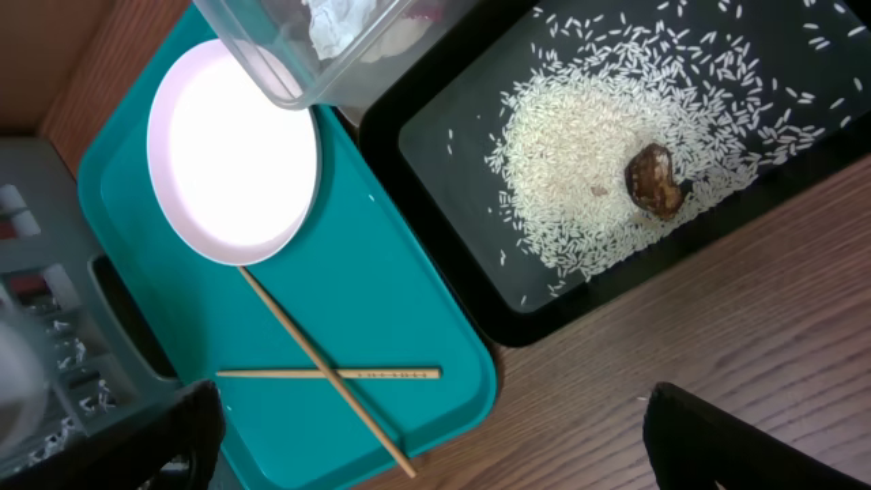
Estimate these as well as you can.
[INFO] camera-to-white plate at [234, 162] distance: 38.7 centimeters
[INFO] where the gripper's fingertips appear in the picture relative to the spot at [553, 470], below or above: above
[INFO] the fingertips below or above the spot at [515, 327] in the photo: below
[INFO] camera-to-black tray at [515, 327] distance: 31.0 centimeters
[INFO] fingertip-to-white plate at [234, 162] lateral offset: left 17.5 centimeters
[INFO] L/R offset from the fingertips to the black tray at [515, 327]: right 5.7 centimeters
